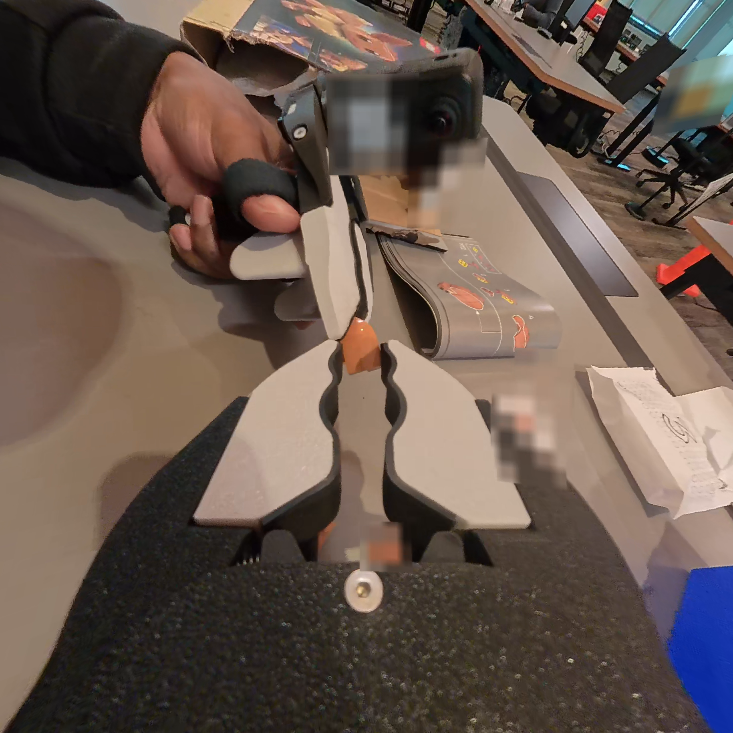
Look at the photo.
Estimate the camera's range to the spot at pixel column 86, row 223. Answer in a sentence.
The depth of the spot at pixel column 86, row 223 is 0.219m.
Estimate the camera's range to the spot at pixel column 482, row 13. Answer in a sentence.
The depth of the spot at pixel column 482, row 13 is 2.028m.
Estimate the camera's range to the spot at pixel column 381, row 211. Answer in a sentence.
The depth of the spot at pixel column 381, row 211 is 0.339m.
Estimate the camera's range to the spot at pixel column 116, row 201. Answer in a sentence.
The depth of the spot at pixel column 116, row 201 is 0.235m.
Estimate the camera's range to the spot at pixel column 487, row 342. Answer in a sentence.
The depth of the spot at pixel column 487, row 342 is 0.255m.
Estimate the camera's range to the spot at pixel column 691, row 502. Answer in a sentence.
The depth of the spot at pixel column 691, row 502 is 0.257m.
